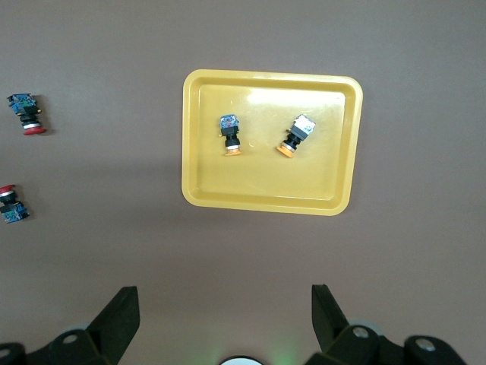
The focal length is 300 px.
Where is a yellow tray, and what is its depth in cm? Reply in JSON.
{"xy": [259, 179], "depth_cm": 60.8}
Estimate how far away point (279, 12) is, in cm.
54.0
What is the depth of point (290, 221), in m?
0.62
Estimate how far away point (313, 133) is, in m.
0.58
